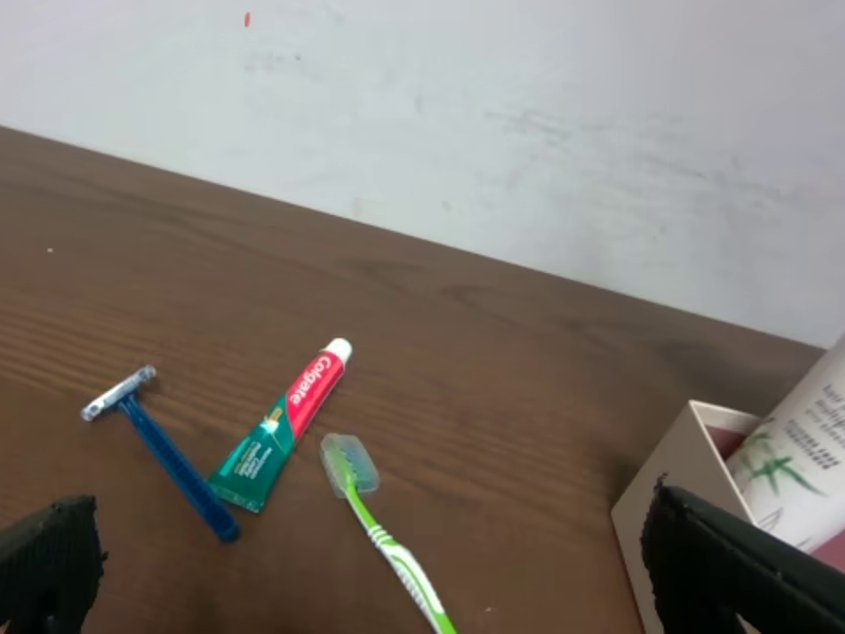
> If your gaze crosses the photo side to side and lands on the toothpaste tube seen at (242,481) later than the white Pantene tube seen at (828,458), which edge is it heading toward, right or left?
left
> If you had to point to where the toothpaste tube seen at (242,481) is, would you point right or left of centre?
left
> Cropping away the half of the image without the white Pantene tube seen at (828,458), which half would be kept, right or left?
right
